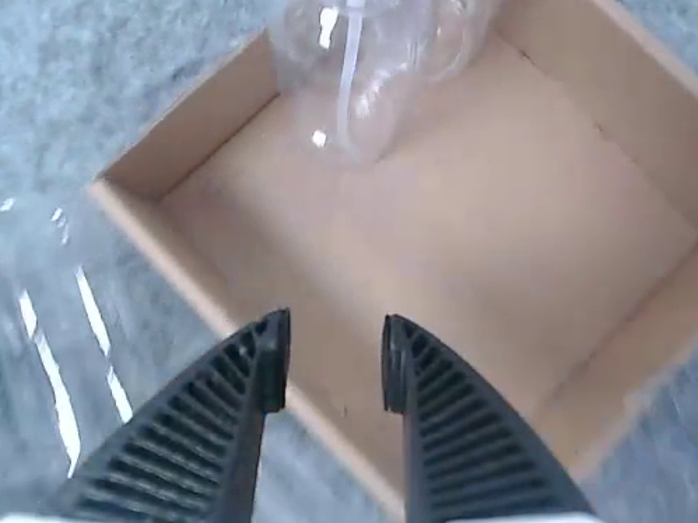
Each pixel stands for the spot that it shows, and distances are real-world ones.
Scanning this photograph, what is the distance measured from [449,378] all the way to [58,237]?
7.00 inches

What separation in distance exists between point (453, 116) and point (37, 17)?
0.554ft

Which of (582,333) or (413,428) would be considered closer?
(413,428)

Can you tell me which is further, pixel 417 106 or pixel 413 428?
pixel 417 106

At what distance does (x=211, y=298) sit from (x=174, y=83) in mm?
103

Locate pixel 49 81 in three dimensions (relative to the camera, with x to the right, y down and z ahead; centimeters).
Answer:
(-11.6, -7.0, 24.5)

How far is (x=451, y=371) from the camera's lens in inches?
4.52

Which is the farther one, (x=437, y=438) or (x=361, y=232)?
(x=361, y=232)

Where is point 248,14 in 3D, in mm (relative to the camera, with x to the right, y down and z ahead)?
(-41, -100, 253)

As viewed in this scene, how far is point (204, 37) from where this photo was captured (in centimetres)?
25.0

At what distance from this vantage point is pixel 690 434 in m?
0.232

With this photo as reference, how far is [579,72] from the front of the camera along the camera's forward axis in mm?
229

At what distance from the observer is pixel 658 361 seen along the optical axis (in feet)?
0.647

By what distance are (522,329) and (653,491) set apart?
73mm

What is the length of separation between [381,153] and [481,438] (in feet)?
0.502

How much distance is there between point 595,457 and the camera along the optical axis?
185 mm

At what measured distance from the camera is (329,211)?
0.783 feet

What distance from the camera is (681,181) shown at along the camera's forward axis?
9.06 inches

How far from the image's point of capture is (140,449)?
0.098 metres

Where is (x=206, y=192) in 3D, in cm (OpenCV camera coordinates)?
(-5.4, -2.6, 23.9)

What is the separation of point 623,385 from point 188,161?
0.547 feet
